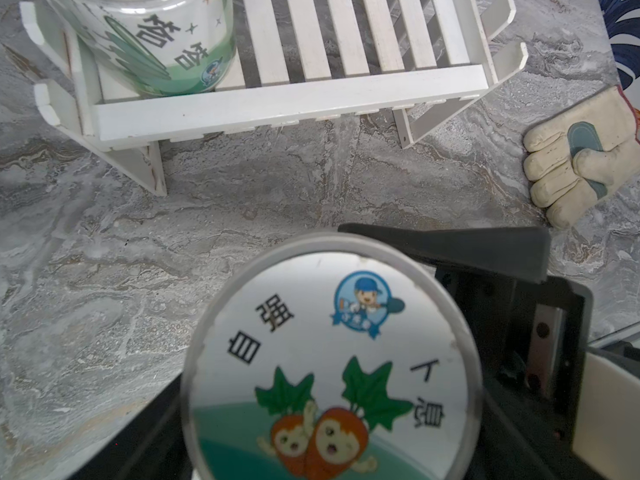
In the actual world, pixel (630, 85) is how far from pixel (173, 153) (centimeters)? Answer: Around 78.1 cm.
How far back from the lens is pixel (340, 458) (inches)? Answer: Around 3.1 in.
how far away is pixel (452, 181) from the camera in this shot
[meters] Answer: Around 0.373 m.
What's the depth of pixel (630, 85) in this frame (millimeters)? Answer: Around 502 mm.
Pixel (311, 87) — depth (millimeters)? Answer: Around 190 mm.
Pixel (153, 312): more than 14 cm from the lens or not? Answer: Yes.
